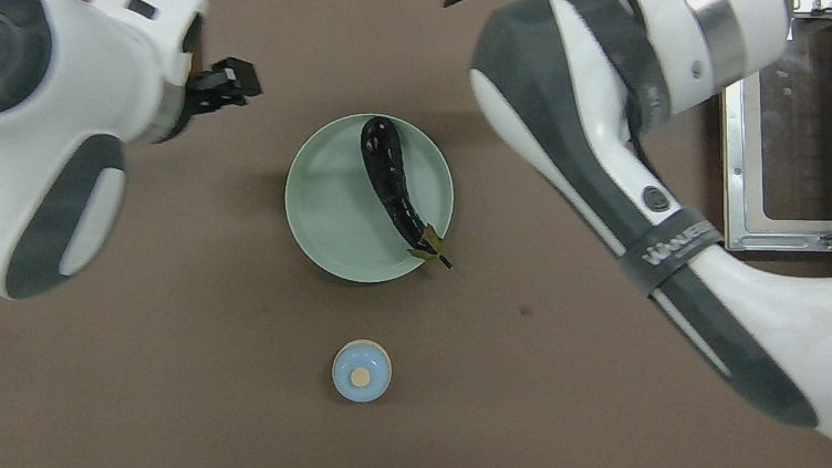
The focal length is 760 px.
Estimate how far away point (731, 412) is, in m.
0.83
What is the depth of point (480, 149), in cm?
85.2
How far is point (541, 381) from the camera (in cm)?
83.7
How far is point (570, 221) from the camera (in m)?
0.84
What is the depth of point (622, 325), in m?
0.84
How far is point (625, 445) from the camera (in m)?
0.82
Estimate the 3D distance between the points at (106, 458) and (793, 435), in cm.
74.4
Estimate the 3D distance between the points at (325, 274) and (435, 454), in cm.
22.6
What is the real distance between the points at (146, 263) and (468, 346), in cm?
36.9
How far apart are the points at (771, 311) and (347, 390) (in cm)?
54.7
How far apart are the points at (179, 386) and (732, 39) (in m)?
0.68
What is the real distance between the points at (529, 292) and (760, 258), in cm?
25.9
